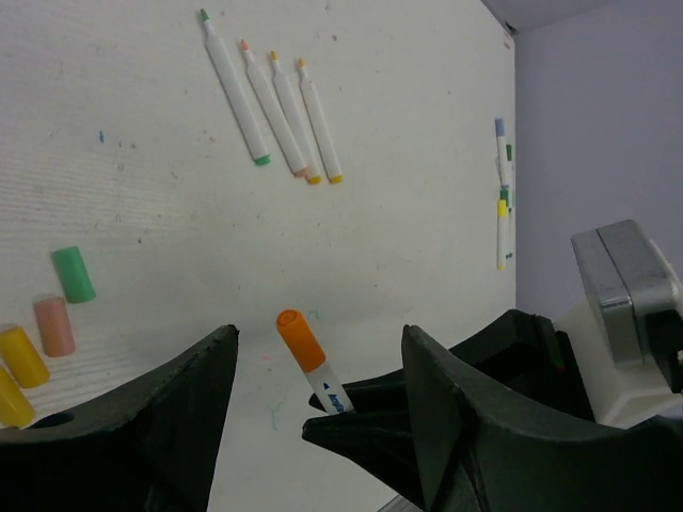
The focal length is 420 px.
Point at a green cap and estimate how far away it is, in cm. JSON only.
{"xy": [69, 266], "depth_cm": 22.0}
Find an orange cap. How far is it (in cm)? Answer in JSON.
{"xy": [292, 328], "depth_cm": 17.7}
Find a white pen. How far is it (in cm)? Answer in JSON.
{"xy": [264, 93], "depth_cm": 32.2}
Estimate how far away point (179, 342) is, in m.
0.276
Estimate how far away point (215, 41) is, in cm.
28.6
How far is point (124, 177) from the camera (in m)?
0.248
